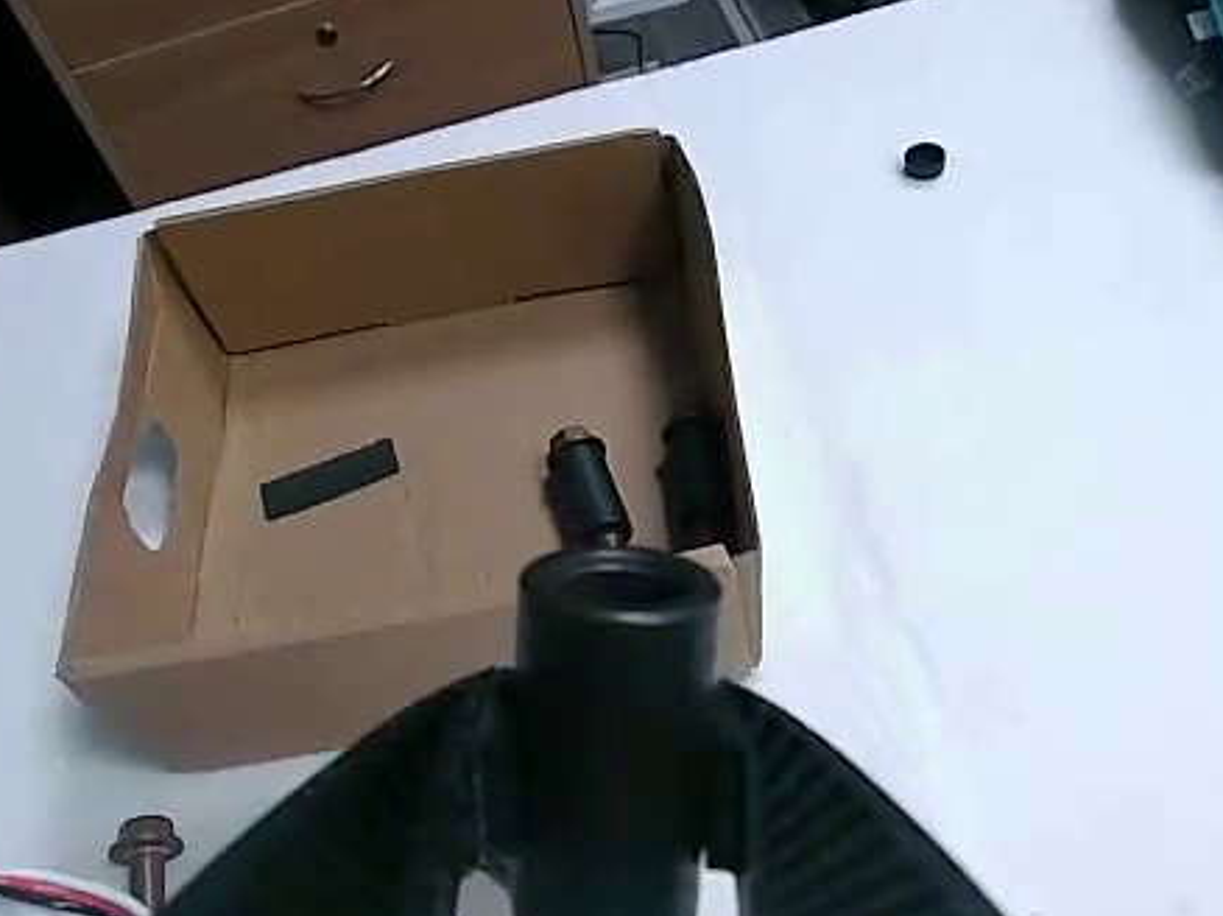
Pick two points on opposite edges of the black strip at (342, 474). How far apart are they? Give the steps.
Physical span ~ 5.0 cm
Opposite edges: (263, 504), (394, 456)
Span in pixels = sqrt((394 - 263)**2 + (504 - 456)**2) = 140 px
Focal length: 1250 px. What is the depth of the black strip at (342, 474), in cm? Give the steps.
Distance from the camera = focal length * physical span / span in pixels = 1250 * 5.0 / 140 = 44.6 cm
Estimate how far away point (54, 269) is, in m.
0.56
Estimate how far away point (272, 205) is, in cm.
45.3
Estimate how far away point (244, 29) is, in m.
1.45
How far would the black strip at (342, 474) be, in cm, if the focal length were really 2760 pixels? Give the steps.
Distance from the camera = focal length * physical span / span in pixels = 2760 * 5.0 / 140 = 98.6 cm
